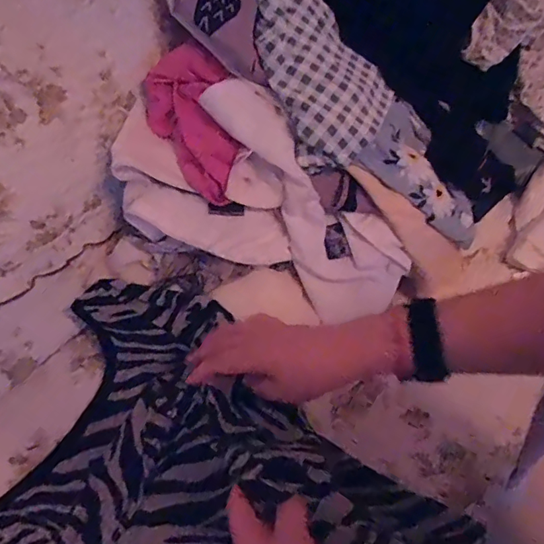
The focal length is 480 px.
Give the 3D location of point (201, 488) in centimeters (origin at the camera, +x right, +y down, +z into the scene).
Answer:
(-7.1, 21.8, 50.7)

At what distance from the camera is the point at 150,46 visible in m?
0.553

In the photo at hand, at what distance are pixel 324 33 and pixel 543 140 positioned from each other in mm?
449

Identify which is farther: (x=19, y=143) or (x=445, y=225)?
(x=445, y=225)

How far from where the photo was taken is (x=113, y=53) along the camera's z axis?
20.70 inches

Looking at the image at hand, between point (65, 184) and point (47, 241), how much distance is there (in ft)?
0.220

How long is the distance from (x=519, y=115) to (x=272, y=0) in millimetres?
467

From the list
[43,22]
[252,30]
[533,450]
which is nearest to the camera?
[43,22]

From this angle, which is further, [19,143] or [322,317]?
[322,317]

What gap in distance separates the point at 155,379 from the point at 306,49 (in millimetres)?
406

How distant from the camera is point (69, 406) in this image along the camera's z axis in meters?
0.550

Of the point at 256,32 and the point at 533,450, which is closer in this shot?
the point at 256,32

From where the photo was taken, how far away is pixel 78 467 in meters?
0.509

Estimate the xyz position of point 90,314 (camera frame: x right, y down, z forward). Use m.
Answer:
(-0.206, 0.047, 0.551)

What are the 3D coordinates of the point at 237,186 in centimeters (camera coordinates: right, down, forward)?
(-3.8, -9.5, 52.5)

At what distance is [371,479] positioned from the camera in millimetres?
515

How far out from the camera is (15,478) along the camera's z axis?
50.5 centimetres

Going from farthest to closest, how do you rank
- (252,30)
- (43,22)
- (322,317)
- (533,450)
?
(533,450) > (322,317) > (252,30) > (43,22)

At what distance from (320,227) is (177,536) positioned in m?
0.346

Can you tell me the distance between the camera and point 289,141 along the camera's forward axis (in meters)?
0.523

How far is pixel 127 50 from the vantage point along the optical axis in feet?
1.761

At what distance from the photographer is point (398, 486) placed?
516 millimetres

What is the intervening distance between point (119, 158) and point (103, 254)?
0.460ft
